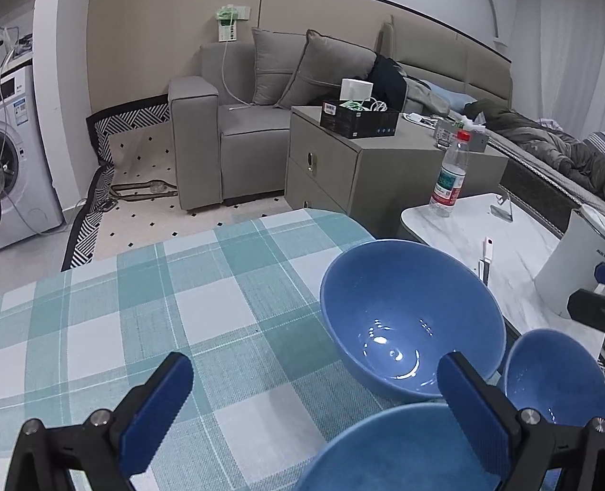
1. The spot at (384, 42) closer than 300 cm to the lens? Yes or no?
Yes.
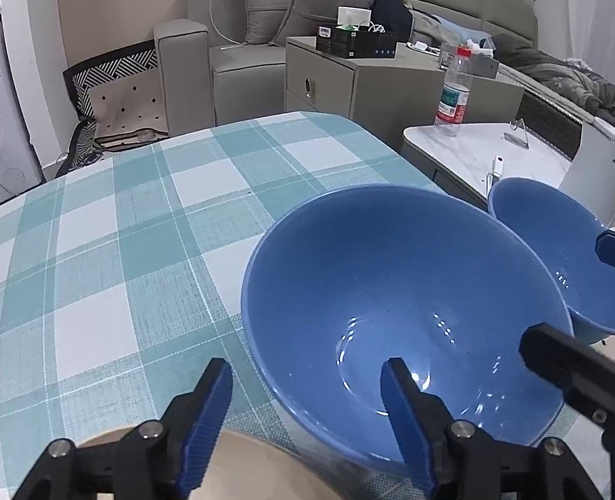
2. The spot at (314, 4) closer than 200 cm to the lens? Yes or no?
Yes.
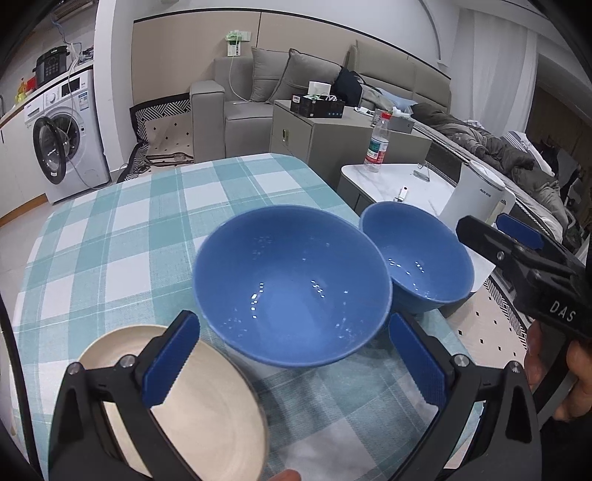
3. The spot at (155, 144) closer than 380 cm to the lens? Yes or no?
Yes.
